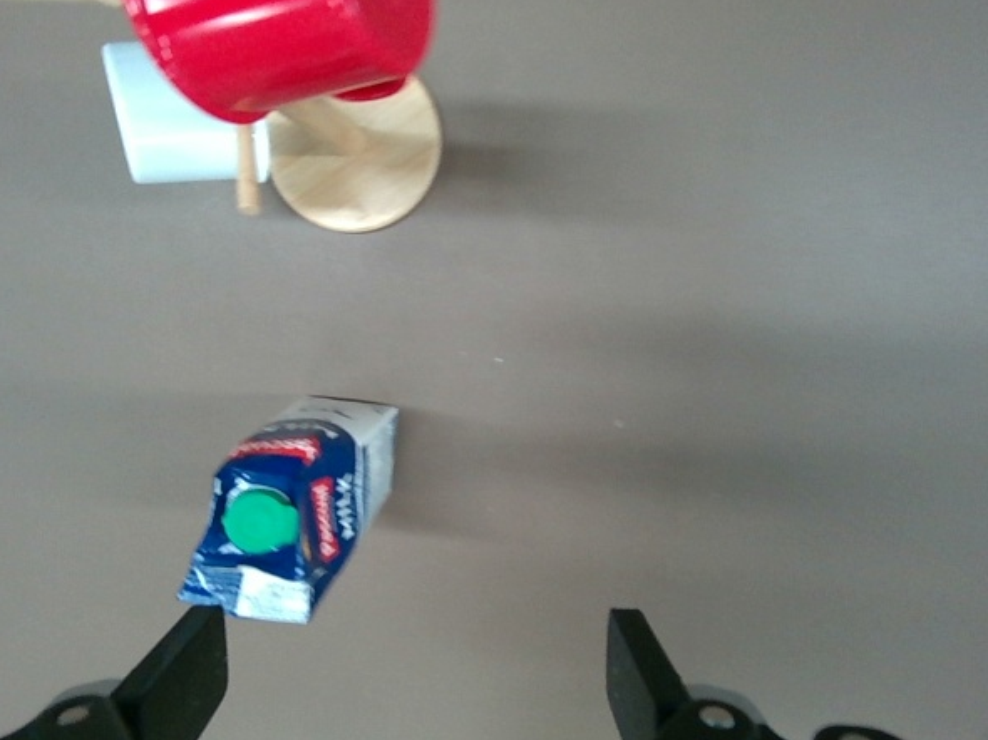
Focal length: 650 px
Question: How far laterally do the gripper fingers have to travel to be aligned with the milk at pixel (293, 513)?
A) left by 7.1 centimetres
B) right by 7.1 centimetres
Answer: A

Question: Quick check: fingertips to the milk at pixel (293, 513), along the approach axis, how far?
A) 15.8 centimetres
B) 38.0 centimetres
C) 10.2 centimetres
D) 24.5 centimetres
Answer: A

